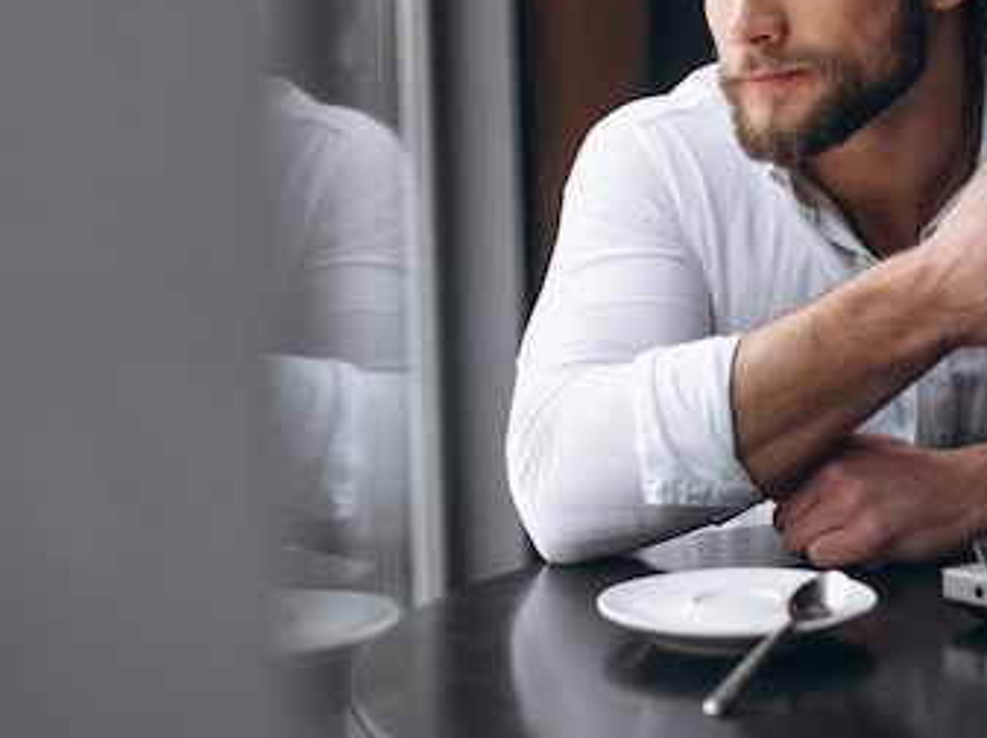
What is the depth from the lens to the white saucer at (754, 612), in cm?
88.7
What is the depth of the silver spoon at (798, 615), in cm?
85.8
